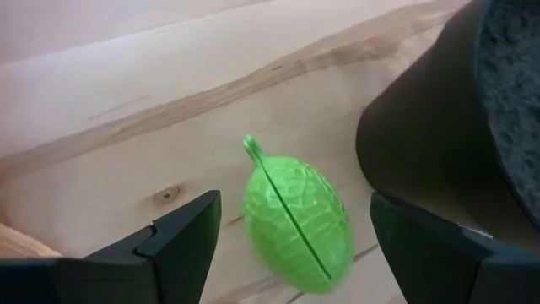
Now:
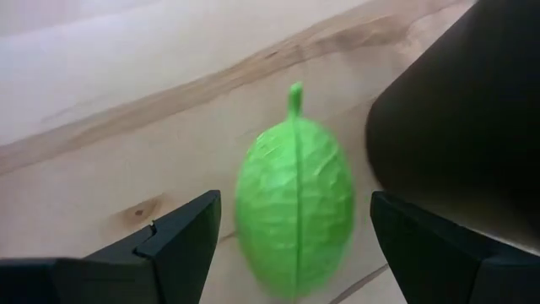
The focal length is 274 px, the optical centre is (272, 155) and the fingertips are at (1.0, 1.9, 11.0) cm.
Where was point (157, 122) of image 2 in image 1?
[179, 122]
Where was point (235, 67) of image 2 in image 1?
[250, 76]
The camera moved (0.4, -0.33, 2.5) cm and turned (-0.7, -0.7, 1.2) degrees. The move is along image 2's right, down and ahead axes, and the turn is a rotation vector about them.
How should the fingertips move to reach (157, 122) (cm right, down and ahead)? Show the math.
In image 1: (179, 122)
Lens distortion: small
With the camera's turn undone = (179, 122) rotated by (0.7, 0.7, -1.2) degrees = (182, 121)
Shift in x = 182 - 157 = 25 px
Pixels from centre = 182 - 272 = -90 px
Depth = (focal length * move right - pixels from centre * move ahead) / shift = (274 * 0.4 - (-90) * 2.5) / 25 = (109.6 - (-225)) / 25 = 334.6 / 25 = 13.4 cm
Right of the camera = (x - centre x) * depth / focal length = (157 - 272) * 13.4 / 274 = -5.6 cm
Down from the camera = (y - centre y) * depth / focal length = (122 - 155) * 13.4 / 274 = -1.6 cm
From the fingertips = (right, down, depth) - fingertips = (-5.6, -1.6, 13.4) - (1.0, 1.9, 11.0) = (-6.6, -3.5, 2.4) cm
Would closing now pinch that exact spot? no
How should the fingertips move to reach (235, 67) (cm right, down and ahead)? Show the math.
In image 1: (250, 76)
Lens distortion: small, but the point shifts too little to triangulate reliably
Depth by eye: about 14.5 cm
Right of the camera = (x - centre x) * depth / focal length = (235 - 272) * 14.5 / 274 = -2.0 cm
Down from the camera = (y - centre y) * depth / focal length = (67 - 155) * 14.5 / 274 = -4.7 cm
From the fingertips = (right, down, depth) - fingertips = (-2.0, -4.7, 14.5) - (1.0, 1.9, 11.0) = (-3.0, -6.6, 3.5) cm
Would closing now pinch that exact spot? no
